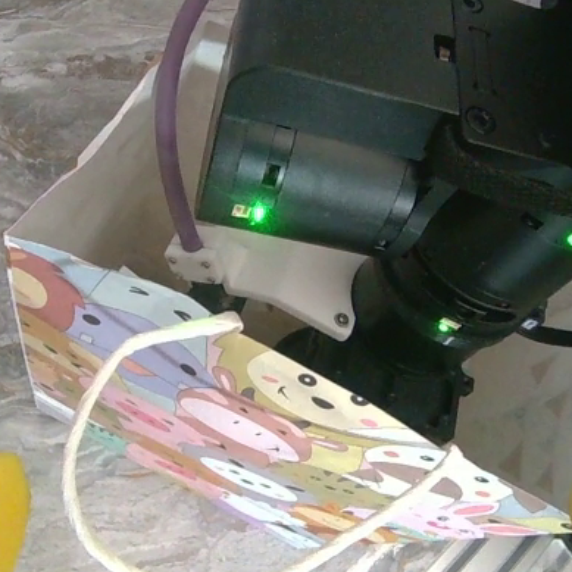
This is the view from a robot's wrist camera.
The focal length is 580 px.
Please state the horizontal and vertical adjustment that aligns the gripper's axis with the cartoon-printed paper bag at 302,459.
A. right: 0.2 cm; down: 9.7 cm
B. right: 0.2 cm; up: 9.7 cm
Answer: A
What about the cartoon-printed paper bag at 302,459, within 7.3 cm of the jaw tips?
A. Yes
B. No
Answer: B
